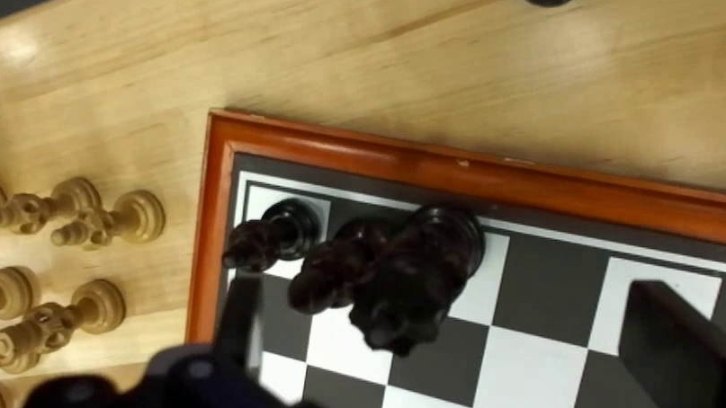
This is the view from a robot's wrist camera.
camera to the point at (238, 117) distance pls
About 31.1 centimetres
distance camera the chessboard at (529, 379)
About 28.8 centimetres
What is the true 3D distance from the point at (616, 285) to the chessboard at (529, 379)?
About 5.5 centimetres
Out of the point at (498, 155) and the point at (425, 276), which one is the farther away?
The point at (498, 155)
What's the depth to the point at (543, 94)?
About 29.0 centimetres
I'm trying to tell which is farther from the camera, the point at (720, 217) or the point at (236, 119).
The point at (236, 119)
